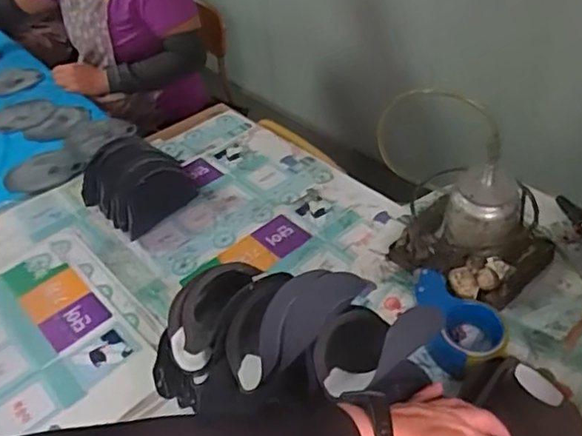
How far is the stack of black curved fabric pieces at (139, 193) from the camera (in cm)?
105.5
